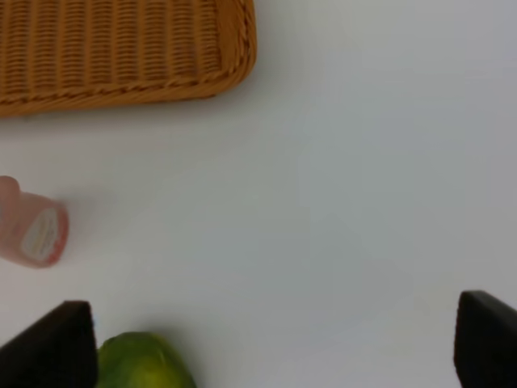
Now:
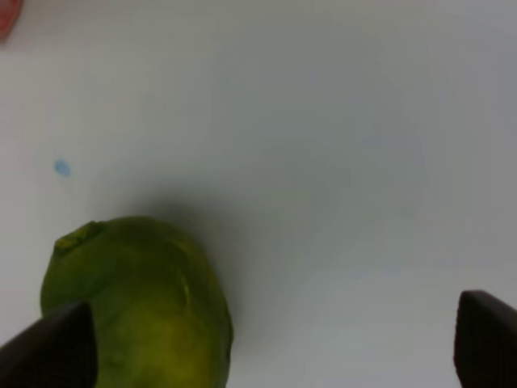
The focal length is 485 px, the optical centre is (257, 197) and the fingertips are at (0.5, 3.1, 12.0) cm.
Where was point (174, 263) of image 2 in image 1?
[154, 344]
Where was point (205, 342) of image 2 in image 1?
[175, 385]
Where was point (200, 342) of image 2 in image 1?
[172, 384]
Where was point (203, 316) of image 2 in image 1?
[173, 369]
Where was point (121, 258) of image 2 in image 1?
[126, 345]
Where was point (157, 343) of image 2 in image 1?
[149, 385]
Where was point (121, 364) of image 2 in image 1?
out of view
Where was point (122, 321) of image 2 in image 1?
[130, 379]
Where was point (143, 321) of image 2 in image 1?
[140, 375]
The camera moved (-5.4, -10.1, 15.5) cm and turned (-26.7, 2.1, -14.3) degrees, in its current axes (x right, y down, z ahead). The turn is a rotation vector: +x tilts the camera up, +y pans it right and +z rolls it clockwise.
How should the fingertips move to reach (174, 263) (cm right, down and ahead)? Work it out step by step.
Match in image 1: (154, 344)
Lens distortion: small
With the camera's turn undone = (154, 344) rotated by (26.7, -2.1, 14.3) degrees = (132, 83)
Shift in y = 83 − 263 = -180 px
Pixels from centre = 83 − 197 = -114 px
Depth = (focal length × move down − pixels from centre × move ahead) ÷ shift = (485 × (-10.1) − (-114) × 15.5) ÷ (-180) = (-4898.5 − (-1767)) ÷ (-180) = -3131.5 ÷ (-180) = 17.4 cm
Right of the camera = (x − centre x) × depth ÷ focal length = (174 − 257) × 17.4 ÷ 485 = -3.0 cm
Down from the camera = (y − centre y) × depth ÷ focal length = (263 − 197) × 17.4 ÷ 485 = 2.4 cm
From the fingertips = (right, down, depth) − fingertips = (-3.0, 2.4, 17.4) − (0.5, 3.1, 12.0) = (-3.5, -0.7, 5.4) cm
Between the fingers? no
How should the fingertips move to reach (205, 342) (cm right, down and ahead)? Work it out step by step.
Match in image 1: (175, 385)
Lens distortion: small
With the camera's turn undone = (175, 385) rotated by (26.7, -2.1, 14.3) degrees = (147, 126)
Shift in y = 126 − 342 = -216 px
Pixels from centre = 126 − 197 = -71 px
Depth = (focal length × move down − pixels from centre × move ahead) ÷ shift = (485 × (-10.1) − (-71) × 15.5) ÷ (-216) = (-4898.5 − (-1100.5)) ÷ (-216) = -3798 ÷ (-216) = 17.6 cm
Right of the camera = (x − centre x) × depth ÷ focal length = (205 − 257) × 17.6 ÷ 485 = -1.9 cm
Down from the camera = (y − centre y) × depth ÷ focal length = (342 − 197) × 17.6 ÷ 485 = 5.3 cm
From the fingertips = (right, down, depth) − fingertips = (-1.9, 5.3, 17.6) − (0.5, 3.1, 12.0) = (-2.4, 2.2, 5.6) cm
Between the fingers? no
